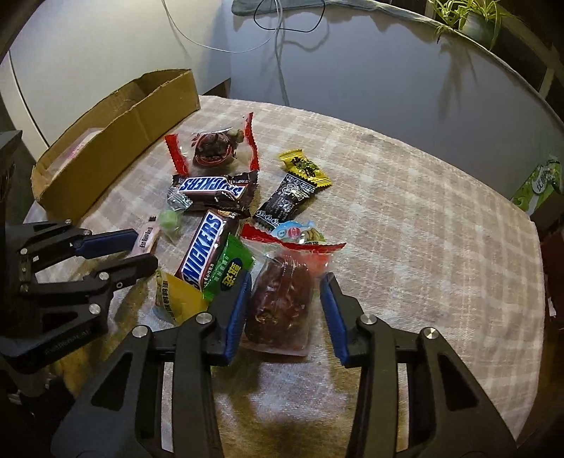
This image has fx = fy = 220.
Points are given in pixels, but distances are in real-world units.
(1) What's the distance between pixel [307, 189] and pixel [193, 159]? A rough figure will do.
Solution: 0.11 m.
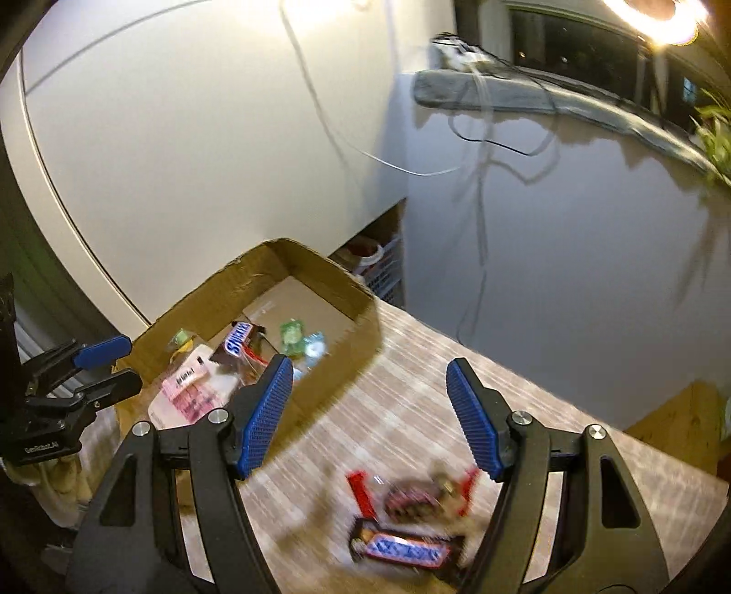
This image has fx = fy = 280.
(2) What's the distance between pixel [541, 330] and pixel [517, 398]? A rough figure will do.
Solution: 0.53 m.
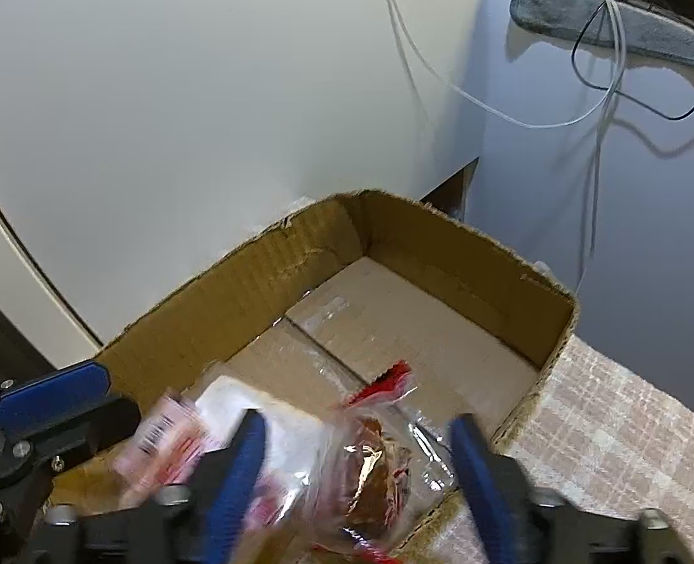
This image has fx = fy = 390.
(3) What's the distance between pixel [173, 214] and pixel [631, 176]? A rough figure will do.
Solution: 0.58 m.
